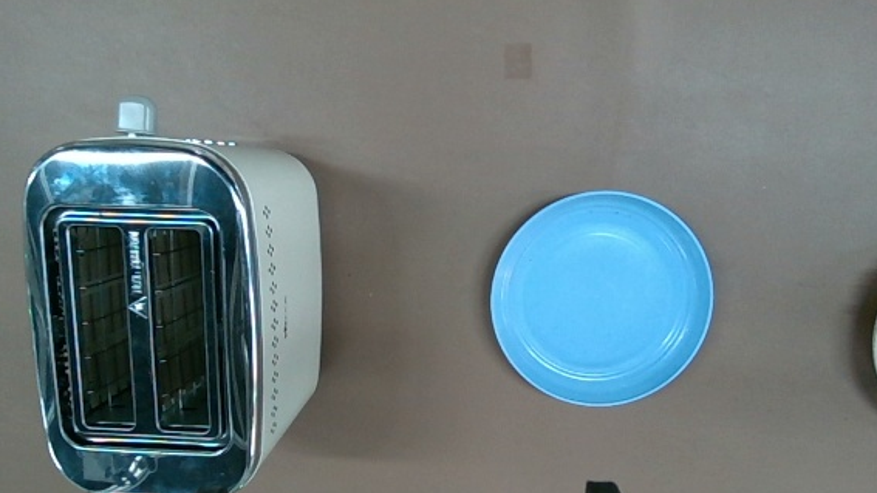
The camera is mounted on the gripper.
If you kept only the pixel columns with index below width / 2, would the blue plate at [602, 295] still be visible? no
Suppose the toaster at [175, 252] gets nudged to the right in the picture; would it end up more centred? yes
